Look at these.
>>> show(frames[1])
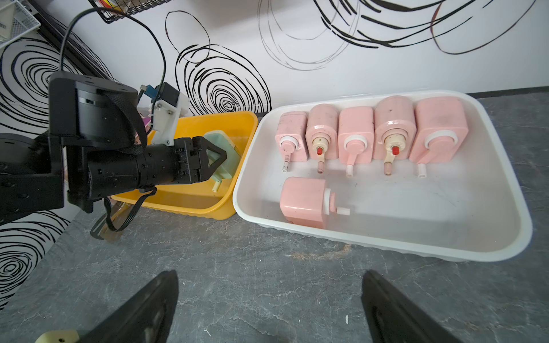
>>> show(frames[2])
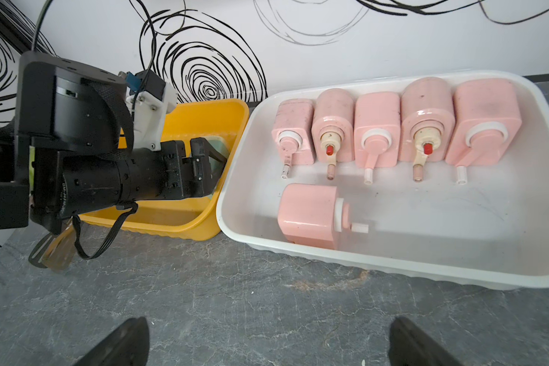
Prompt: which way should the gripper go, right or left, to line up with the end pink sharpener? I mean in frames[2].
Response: right

